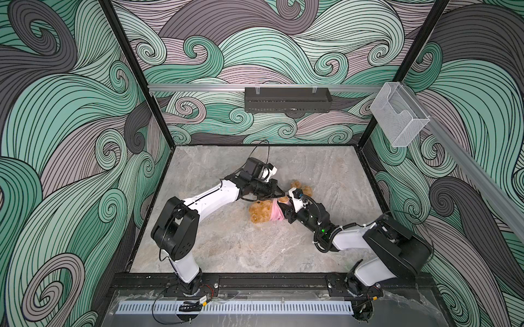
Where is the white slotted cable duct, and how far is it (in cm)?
(344, 307), 70.8 cm
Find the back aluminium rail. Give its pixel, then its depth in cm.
(152, 88), 96.3 cm
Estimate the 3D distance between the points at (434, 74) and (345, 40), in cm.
36.1
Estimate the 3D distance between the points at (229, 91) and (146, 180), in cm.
61.3
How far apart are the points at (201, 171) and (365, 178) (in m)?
0.898
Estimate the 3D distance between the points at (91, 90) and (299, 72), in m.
0.820
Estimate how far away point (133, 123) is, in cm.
89.6
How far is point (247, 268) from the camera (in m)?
0.792
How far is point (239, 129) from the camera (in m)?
1.174
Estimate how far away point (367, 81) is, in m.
0.961
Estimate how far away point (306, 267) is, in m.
0.793
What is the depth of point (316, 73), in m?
0.932
